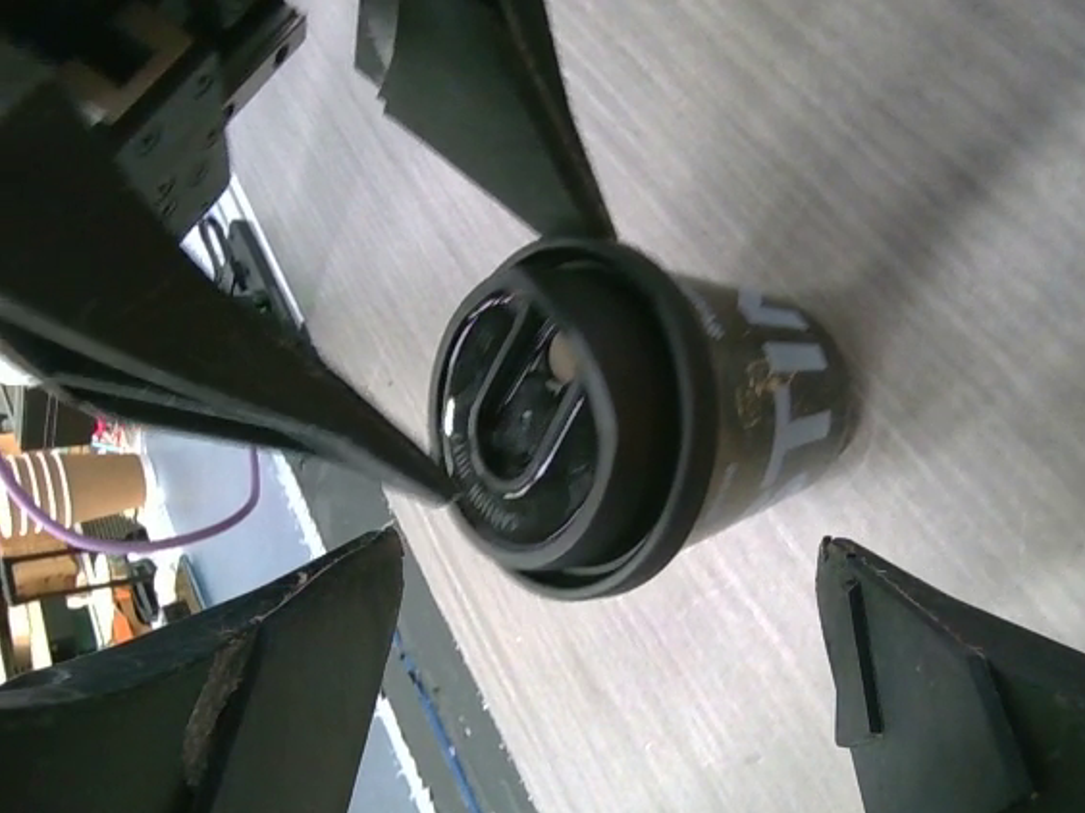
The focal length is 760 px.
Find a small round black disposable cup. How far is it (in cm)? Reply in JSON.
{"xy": [698, 399], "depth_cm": 15.9}
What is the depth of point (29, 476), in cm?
80.8
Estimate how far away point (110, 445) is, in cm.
98.3
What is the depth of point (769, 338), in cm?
19.5
